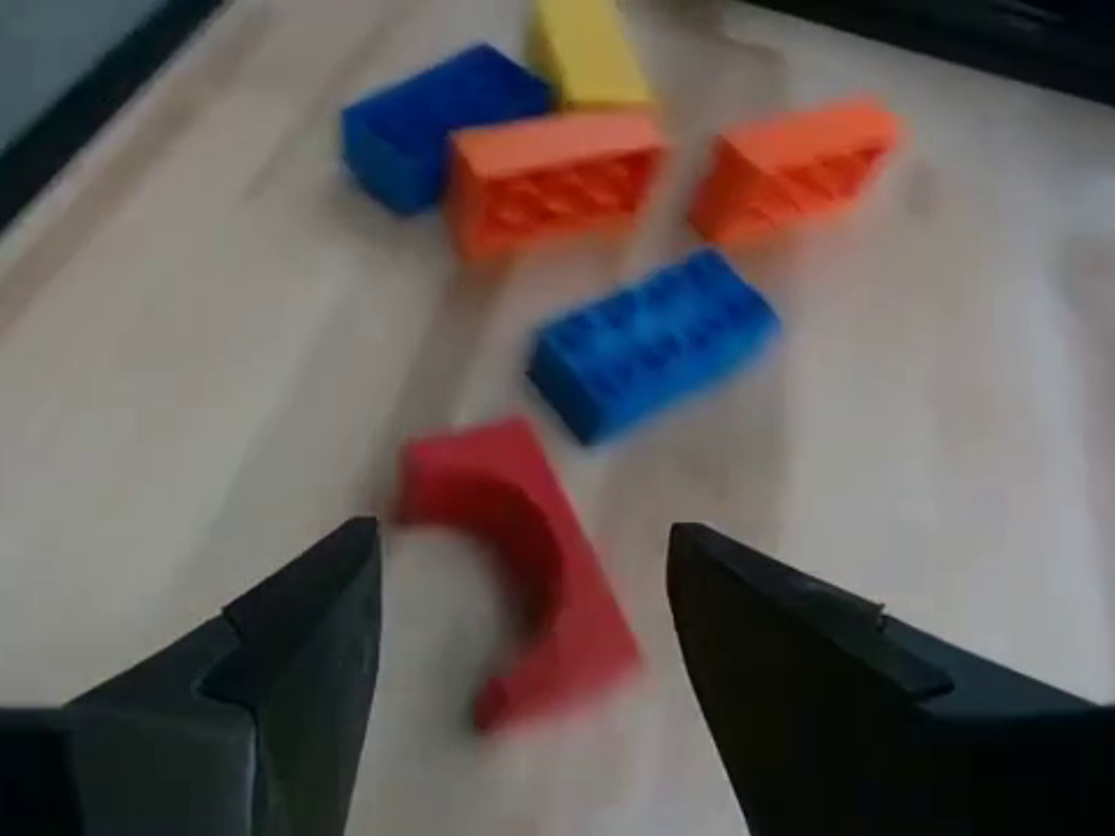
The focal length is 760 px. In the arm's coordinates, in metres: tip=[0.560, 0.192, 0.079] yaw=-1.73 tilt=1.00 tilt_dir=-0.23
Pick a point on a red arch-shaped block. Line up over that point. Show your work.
Red arch-shaped block: at (479, 486)
Where the gripper would land: (479, 686)
Gap right in the picture ≈ -0.002 m
Gap up in the picture ≈ 0.039 m
Picture right, in the arm's axes = (cos(yaw), sin(yaw)) = (cos(-1.73), sin(-1.73)) = (-0.159, -0.987)
Picture up, in the arm's axes = (-sin(yaw), cos(yaw)) = (0.987, -0.159)
Move = gap right · picture right + gap up · picture up = -0.002 · (-0.159, -0.987) + 0.039 · (0.987, -0.159) = (0.039, -0.004) m
Goal = tip + move = (0.560, 0.192) + (0.039, -0.004) = (0.599, 0.188) m
Length of the move = √(0.039² + (-0.004)²) = 0.039 m
Lined up before moving (within 0.02 m)? 0.039 ≥ 0.02, so no
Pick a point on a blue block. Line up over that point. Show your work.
Blue block: at (475, 91)
Where the gripper would land: (479, 686)
Gap right in the picture ≈ -0.004 m
Gap up in the picture ≈ 0.180 m
Picture right, in the arm's axes = (cos(yaw), sin(yaw)) = (cos(-1.73), sin(-1.73)) = (-0.159, -0.987)
Picture up, in the arm's axes = (-sin(yaw), cos(yaw)) = (0.987, -0.159)
Move = gap right · picture right + gap up · picture up = -0.004 · (-0.159, -0.987) + 0.180 · (0.987, -0.159) = (0.178, -0.025) m
Goal = tip + move = (0.560, 0.192) + (0.178, -0.025) = (0.738, 0.167) m
Length of the move = √(0.178² + (-0.025)²) = 0.180 m
Lined up before moving (within 0.02 m)? 0.180 ≥ 0.02, so no
